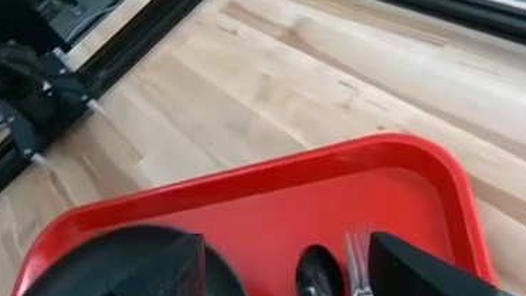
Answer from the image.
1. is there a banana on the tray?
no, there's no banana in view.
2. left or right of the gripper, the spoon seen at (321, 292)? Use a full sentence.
Relative to my fingers, the spoon seen at (321, 292) is on my right.
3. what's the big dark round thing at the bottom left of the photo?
it looks like a black plate or shallow bowl.
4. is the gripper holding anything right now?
nothing that i can see
